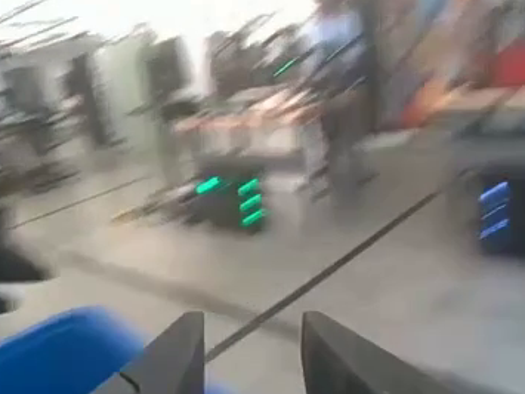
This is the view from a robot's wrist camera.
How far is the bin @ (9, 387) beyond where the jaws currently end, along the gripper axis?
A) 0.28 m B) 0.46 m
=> A
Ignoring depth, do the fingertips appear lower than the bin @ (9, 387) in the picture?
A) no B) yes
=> A
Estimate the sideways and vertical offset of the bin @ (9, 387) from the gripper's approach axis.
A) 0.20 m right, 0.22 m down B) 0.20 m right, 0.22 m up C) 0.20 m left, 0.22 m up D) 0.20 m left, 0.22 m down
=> D
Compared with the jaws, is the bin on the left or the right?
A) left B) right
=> A
